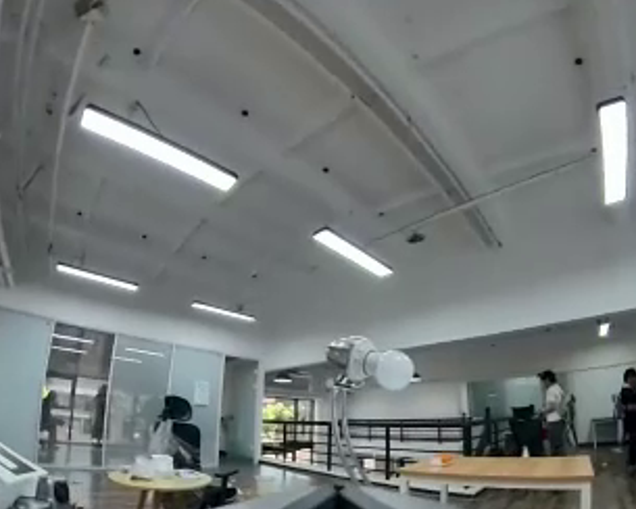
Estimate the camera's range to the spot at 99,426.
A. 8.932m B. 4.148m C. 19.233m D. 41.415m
B
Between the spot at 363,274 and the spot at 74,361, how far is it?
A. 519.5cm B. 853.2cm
A
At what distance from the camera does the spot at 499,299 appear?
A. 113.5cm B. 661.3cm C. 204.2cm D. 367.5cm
D
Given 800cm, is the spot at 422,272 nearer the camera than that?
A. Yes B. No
A
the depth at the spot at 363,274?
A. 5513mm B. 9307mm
A
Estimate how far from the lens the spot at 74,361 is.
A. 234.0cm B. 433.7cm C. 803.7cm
B
